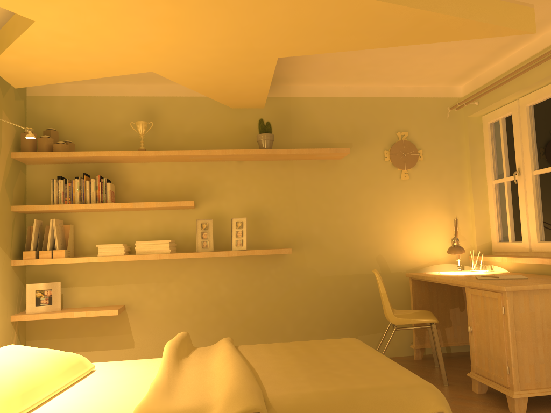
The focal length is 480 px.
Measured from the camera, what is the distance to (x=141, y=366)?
258 centimetres

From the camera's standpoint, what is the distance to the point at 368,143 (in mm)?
4258

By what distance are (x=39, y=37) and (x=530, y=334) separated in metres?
3.19

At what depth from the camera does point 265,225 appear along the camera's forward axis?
4066mm

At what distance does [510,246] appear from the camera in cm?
398

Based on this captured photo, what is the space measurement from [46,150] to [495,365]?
3.44m

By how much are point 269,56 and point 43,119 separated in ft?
6.92

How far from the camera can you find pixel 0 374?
1.94 meters

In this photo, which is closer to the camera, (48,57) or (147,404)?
(147,404)

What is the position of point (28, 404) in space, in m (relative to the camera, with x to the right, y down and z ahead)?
(-0.98, 0.79, 1.90)

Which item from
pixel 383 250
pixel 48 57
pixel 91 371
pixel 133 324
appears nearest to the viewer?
pixel 91 371

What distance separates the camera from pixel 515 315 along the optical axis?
276 centimetres

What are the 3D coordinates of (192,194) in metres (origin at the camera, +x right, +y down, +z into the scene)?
(-0.69, -0.10, 4.01)

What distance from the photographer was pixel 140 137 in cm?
399

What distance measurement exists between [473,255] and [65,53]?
343 cm

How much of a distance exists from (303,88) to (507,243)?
2194 mm

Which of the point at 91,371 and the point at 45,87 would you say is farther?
the point at 45,87

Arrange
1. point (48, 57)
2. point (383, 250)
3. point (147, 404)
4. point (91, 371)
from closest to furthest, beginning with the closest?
point (147, 404) → point (91, 371) → point (48, 57) → point (383, 250)

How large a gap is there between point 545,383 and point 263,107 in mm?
2758

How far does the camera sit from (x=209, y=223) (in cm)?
386

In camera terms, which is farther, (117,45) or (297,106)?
(297,106)

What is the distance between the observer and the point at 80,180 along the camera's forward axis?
12.0 feet

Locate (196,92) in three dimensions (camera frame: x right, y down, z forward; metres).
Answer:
(-0.68, -0.97, 4.08)
